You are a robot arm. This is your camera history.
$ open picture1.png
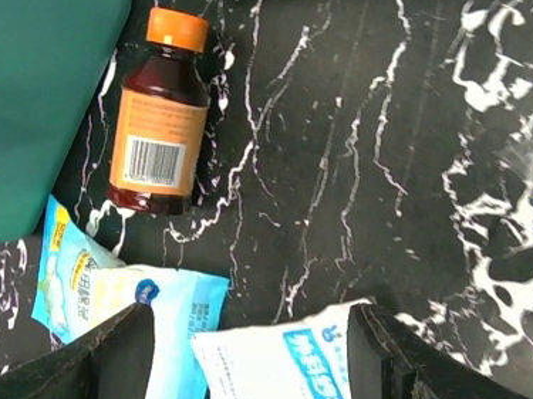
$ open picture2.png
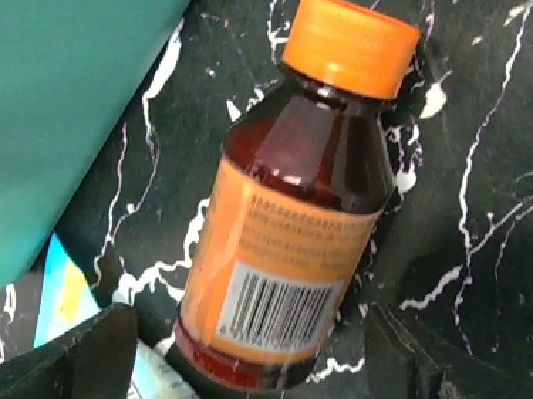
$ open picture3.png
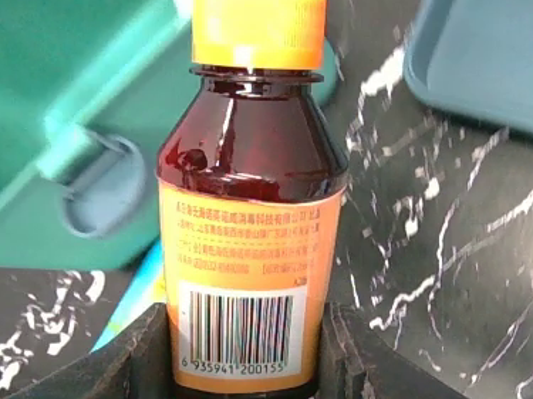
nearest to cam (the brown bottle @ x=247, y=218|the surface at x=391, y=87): the brown bottle @ x=247, y=218
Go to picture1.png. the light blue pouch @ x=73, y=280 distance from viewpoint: 34 cm
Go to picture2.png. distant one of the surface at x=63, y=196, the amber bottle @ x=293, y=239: the surface at x=63, y=196
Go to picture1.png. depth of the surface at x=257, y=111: 29 cm
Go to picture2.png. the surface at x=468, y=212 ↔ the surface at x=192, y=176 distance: 10 cm
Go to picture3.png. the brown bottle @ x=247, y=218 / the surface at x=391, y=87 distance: 21 cm
